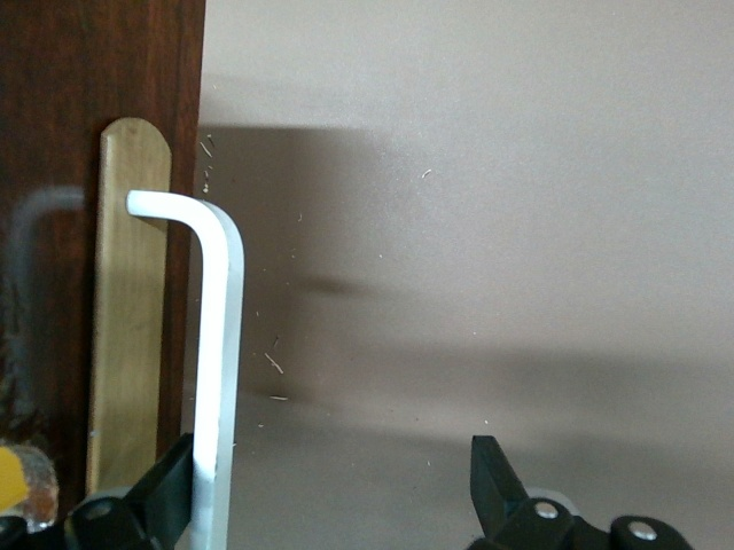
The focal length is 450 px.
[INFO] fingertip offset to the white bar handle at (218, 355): Left: 1.3 inches, up: 1.7 inches, back: 1.4 inches
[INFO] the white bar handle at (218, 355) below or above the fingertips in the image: Above
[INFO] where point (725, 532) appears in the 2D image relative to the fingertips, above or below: Below
